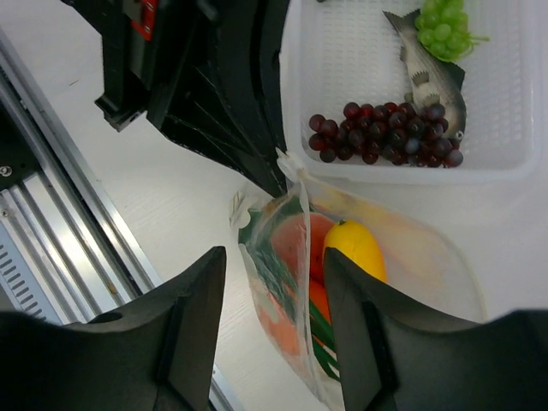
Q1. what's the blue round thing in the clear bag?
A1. it's yellow, not blue

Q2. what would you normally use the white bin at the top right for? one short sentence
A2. It's for holding and carrying loose items.

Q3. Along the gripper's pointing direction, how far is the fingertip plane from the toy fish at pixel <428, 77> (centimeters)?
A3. about 30.8 cm

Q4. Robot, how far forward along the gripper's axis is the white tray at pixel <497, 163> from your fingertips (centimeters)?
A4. about 19.7 cm

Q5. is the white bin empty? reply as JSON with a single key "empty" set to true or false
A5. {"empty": false}

